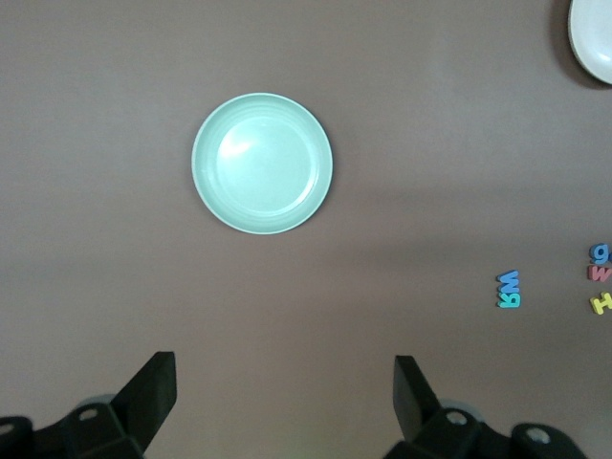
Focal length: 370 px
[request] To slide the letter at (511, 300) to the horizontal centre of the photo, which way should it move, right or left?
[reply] Left
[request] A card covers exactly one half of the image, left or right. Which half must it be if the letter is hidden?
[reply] Right
